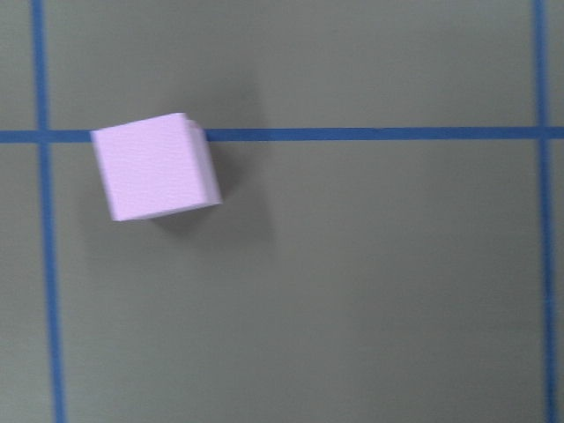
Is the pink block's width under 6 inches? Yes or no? yes
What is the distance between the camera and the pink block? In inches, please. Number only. 10.2
